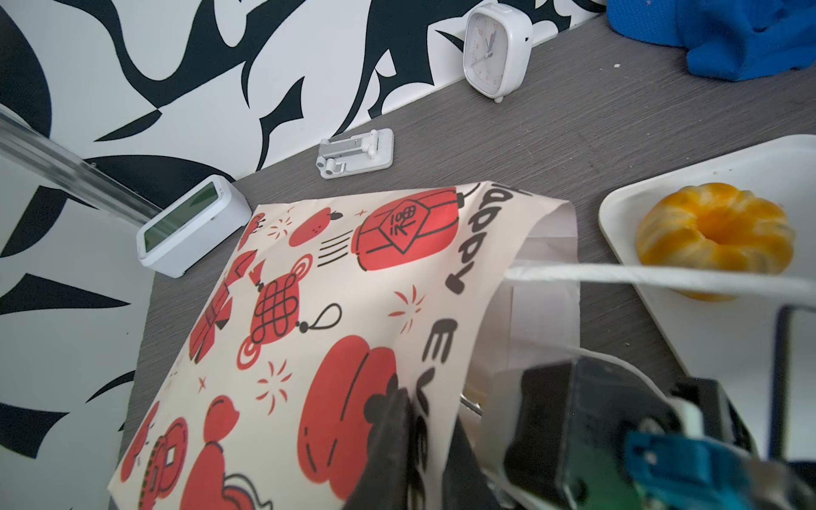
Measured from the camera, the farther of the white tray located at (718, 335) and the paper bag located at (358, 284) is the white tray.
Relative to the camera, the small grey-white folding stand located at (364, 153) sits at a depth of 39.7 centimeters.
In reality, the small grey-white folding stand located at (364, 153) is 5.1 centimeters wide.
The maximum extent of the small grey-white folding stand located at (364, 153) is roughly 11.0 centimeters.
